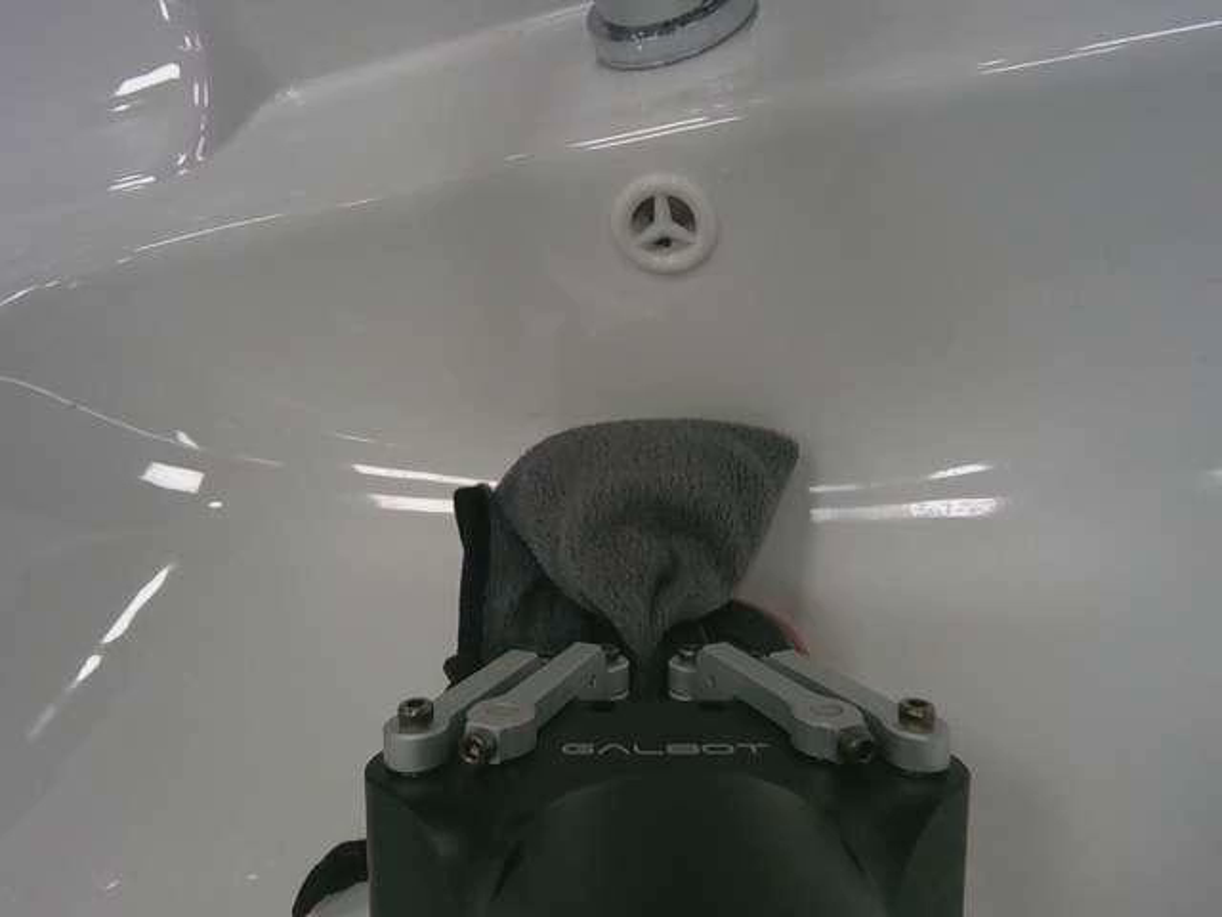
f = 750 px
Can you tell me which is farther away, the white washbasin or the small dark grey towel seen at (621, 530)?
white washbasin
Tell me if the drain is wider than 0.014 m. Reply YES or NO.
YES
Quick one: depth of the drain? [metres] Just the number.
0.199
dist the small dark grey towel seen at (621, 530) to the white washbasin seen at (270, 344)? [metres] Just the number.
0.153
